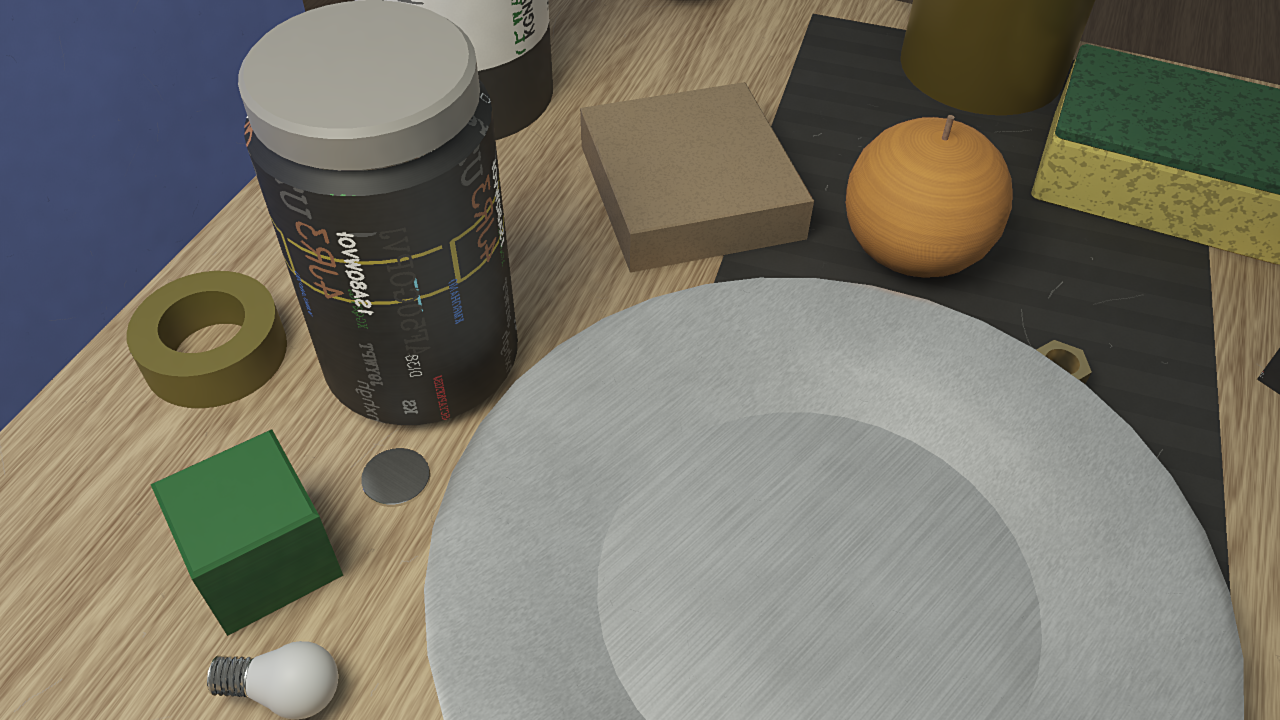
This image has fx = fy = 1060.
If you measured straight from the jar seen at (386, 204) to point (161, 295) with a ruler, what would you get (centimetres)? It comes to 15.2 centimetres.
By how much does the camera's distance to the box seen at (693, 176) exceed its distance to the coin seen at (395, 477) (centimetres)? Depth difference is 7.5 centimetres.
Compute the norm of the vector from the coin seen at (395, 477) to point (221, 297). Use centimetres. About 10.8 centimetres apart.
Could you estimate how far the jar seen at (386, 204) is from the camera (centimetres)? It's 30.8 centimetres away.
